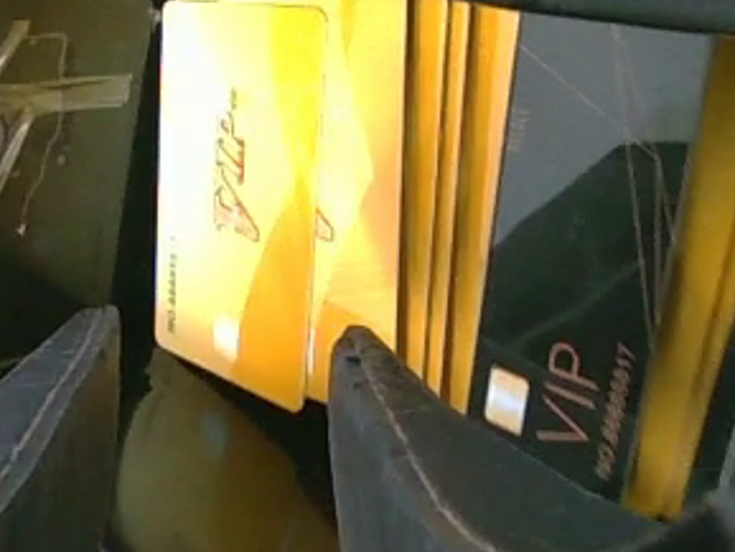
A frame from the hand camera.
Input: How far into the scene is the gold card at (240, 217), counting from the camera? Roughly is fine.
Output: 22 centimeters
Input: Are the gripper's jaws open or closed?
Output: The gripper's jaws are open, with a gap between them.
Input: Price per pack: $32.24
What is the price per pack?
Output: The price per pack is $32.24.
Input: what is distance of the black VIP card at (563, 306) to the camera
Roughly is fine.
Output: 18 centimeters
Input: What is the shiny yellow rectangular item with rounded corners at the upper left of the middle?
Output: A gold VIP card
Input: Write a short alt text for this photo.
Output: Dark gripper fingers reach toward shiny gold and black cards held in a slotted holder.
